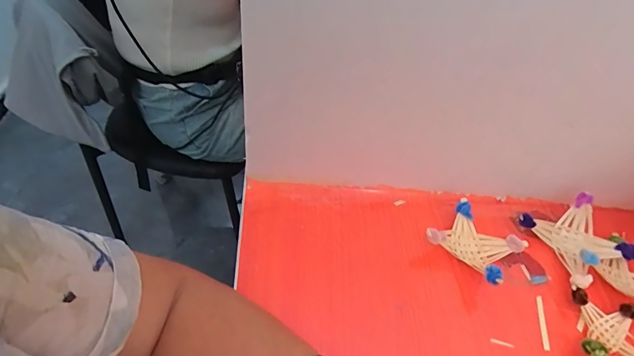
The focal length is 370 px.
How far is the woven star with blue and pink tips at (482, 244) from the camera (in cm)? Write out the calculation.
Endpoints: (427, 228), (502, 282)
Real size ~ 10.2 cm
Apparent size = sqrt((502 - 427)**2 + (282 - 228)**2) = 92 px
Depth = focal length * real size / apparent size = 370 * 10.2 / 92 = 41.0 cm
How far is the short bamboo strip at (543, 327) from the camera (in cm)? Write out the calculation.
Endpoints: (538, 295), (547, 351)
Real size ~ 5.8 cm
Apparent size = sqrt((547 - 538)**2 + (351 - 295)**2) = 57 px
Depth = focal length * real size / apparent size = 370 * 5.8 / 57 = 37.6 cm
